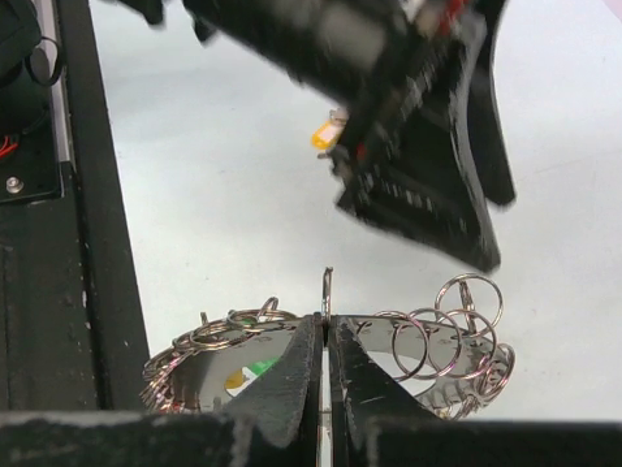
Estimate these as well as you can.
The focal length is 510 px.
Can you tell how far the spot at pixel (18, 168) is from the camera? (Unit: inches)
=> 19.1 in
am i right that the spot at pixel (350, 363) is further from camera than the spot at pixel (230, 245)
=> no
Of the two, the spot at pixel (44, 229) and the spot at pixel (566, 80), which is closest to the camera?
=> the spot at pixel (44, 229)
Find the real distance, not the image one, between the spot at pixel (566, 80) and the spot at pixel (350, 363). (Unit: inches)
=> 26.0 in
